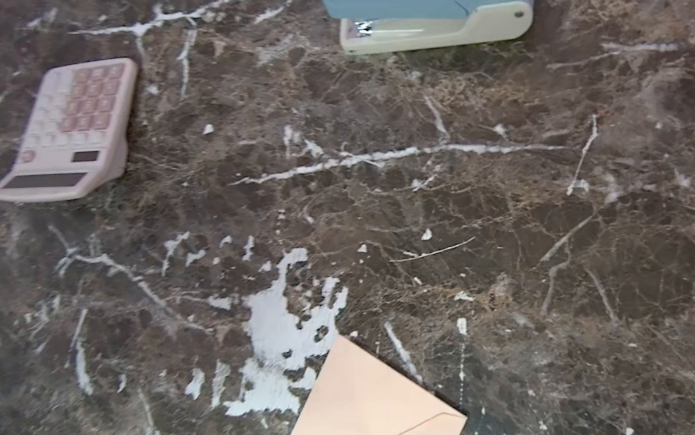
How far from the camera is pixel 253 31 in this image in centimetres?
42.7

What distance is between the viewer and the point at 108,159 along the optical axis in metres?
0.43

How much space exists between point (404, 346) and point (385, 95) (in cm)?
18.7

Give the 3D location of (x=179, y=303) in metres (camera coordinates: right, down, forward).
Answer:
(-0.146, 0.074, 0.396)

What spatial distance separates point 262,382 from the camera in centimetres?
34.5

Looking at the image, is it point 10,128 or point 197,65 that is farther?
point 10,128

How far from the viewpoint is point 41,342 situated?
456mm

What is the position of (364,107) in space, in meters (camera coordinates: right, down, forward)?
(0.017, -0.082, 0.361)

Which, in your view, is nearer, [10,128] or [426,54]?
[426,54]

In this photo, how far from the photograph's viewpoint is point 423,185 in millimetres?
325

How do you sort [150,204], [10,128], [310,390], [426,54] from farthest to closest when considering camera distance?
[10,128]
[150,204]
[426,54]
[310,390]

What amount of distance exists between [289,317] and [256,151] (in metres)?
0.14

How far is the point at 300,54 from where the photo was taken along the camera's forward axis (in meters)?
0.40

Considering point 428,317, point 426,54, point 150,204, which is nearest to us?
point 428,317

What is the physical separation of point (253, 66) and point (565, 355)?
0.35 meters

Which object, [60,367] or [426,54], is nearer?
[426,54]

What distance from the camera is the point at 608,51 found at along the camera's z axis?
290 millimetres

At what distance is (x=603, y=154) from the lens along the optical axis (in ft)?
0.90

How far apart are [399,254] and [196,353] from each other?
0.644 feet

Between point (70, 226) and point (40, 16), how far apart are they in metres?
0.24

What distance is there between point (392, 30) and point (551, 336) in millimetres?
243

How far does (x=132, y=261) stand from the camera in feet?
1.41

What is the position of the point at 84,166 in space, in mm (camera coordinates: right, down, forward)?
(-237, -40, 438)
